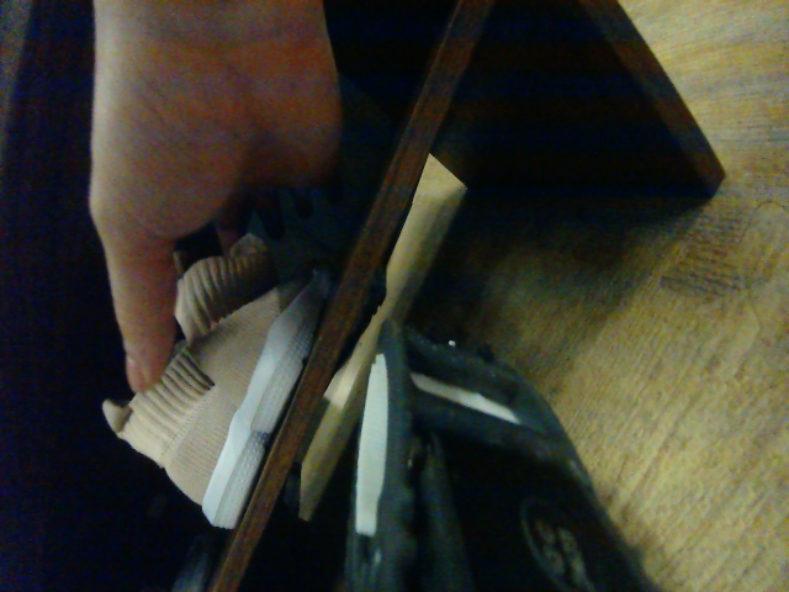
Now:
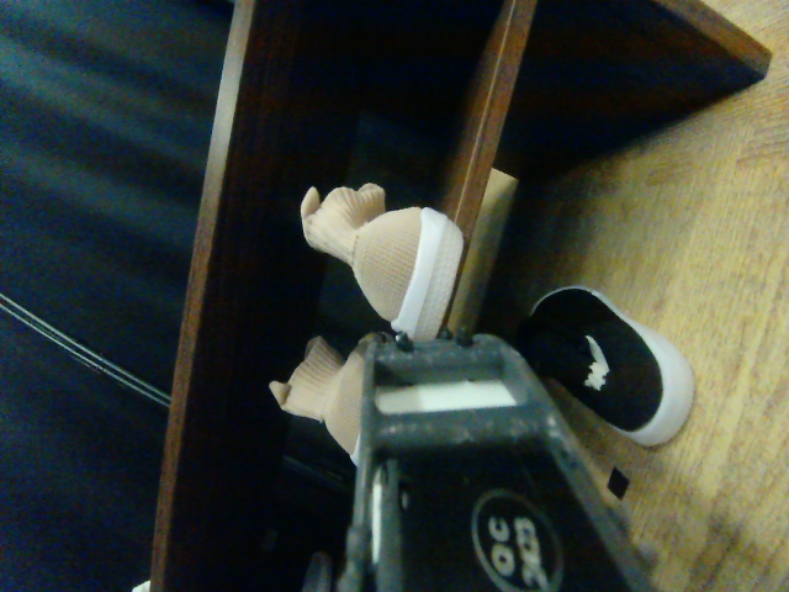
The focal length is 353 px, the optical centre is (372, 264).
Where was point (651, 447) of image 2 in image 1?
hidden
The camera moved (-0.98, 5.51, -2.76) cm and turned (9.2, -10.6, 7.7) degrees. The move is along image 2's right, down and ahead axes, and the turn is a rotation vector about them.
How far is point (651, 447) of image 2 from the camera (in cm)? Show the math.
In image 1: hidden, so can't triangulate
Depth by eye ≈ 15.0 cm
